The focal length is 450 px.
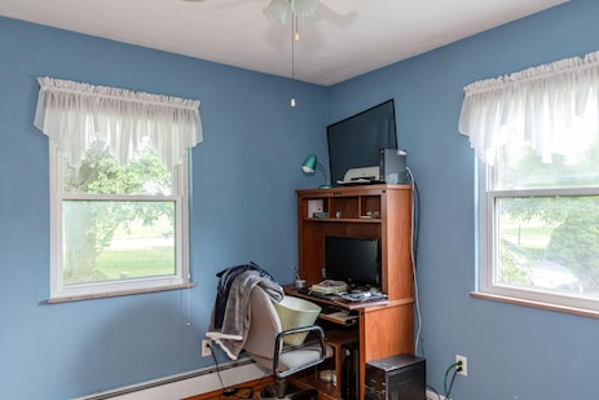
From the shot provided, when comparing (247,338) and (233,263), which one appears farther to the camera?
(233,263)

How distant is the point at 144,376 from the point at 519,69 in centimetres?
311

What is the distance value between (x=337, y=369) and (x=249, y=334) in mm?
764

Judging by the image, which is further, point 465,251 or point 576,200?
point 465,251

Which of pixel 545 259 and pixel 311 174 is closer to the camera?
pixel 545 259

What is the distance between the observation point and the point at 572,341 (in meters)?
2.42

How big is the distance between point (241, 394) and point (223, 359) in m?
0.29

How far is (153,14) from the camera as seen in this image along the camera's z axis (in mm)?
2650

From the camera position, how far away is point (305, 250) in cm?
389

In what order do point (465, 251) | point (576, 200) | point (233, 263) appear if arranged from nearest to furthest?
point (576, 200) → point (465, 251) → point (233, 263)

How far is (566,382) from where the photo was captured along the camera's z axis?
2434 mm

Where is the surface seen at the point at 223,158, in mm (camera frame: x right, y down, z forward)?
(-589, -317, 3492)

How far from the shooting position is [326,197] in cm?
370

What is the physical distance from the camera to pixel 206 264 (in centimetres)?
337

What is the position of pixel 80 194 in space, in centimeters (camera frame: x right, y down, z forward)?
(-140, -3, 288)

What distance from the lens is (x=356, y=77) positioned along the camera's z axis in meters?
3.85

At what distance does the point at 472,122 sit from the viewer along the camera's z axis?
2.88 metres

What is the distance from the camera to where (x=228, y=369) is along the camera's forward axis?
343 centimetres

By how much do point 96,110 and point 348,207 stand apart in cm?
198

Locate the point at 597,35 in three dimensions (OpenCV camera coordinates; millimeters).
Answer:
(1534, -845, 2365)

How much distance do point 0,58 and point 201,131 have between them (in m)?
1.27

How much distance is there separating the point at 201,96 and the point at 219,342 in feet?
5.85

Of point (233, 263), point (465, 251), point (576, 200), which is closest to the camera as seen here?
point (576, 200)
